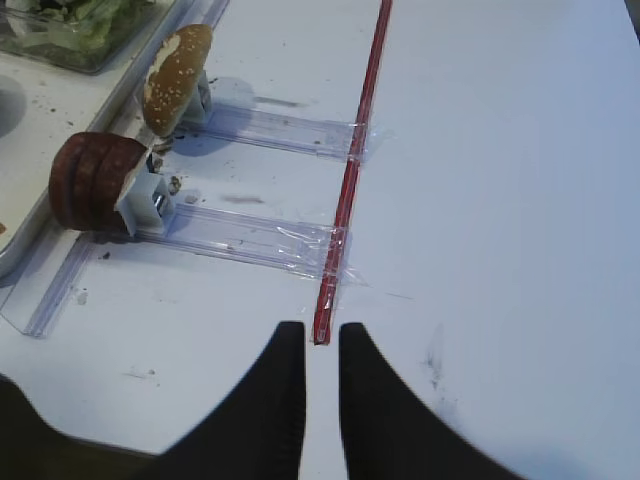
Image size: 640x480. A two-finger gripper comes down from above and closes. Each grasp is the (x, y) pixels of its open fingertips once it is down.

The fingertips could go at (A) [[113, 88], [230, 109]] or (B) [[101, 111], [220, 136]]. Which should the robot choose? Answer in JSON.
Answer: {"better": "A", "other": "slips"}

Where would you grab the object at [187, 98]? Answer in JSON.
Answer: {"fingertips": [[142, 74], [222, 93]]}

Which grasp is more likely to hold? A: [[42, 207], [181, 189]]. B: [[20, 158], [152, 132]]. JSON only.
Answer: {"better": "A", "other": "slips"}

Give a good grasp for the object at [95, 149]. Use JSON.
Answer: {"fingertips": [[35, 216], [174, 166]]}

